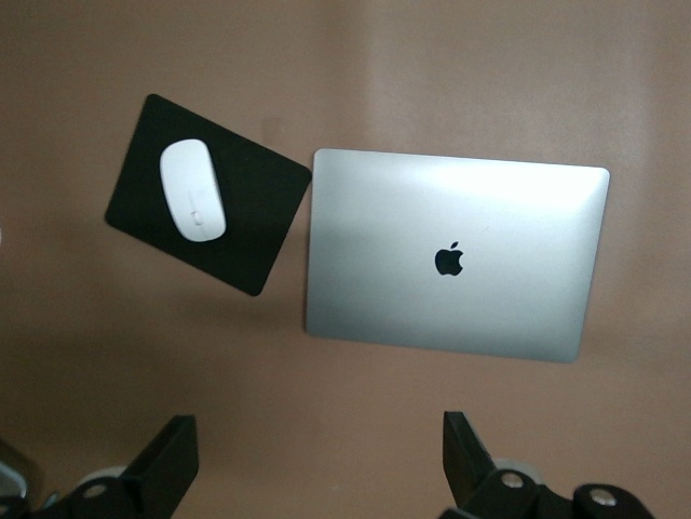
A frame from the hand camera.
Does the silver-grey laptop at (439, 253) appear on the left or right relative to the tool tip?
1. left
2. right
2. right
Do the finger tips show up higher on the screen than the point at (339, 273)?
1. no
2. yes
1. no
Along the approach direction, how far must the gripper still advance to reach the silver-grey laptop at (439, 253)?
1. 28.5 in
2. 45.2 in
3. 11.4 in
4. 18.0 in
3. 11.4 in
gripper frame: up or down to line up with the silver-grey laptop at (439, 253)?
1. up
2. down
1. up
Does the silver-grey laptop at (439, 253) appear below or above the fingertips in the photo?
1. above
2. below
1. above
